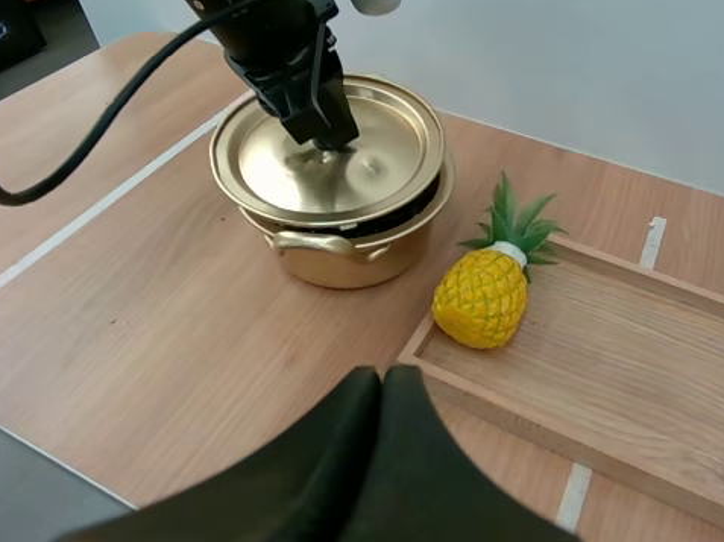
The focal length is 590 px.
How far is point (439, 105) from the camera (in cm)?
63.2
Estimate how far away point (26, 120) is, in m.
0.593
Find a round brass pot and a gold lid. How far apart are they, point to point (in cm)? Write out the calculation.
Round brass pot: at (328, 260), depth ≈ 41.1 cm
Gold lid: at (293, 184), depth ≈ 40.0 cm
Gap in the image plane ≈ 5.6 cm
Depth gap = 41.1 − 40.0 = 1.1 cm
Distance = √(gap in the image plane² + depth gap²) = √(5.6² + 1.1²) = 5.7 cm
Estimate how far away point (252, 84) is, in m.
0.347
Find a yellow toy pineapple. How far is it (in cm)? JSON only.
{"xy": [480, 298], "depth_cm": 37.3}
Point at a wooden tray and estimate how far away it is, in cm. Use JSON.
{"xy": [679, 389], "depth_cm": 39.5}
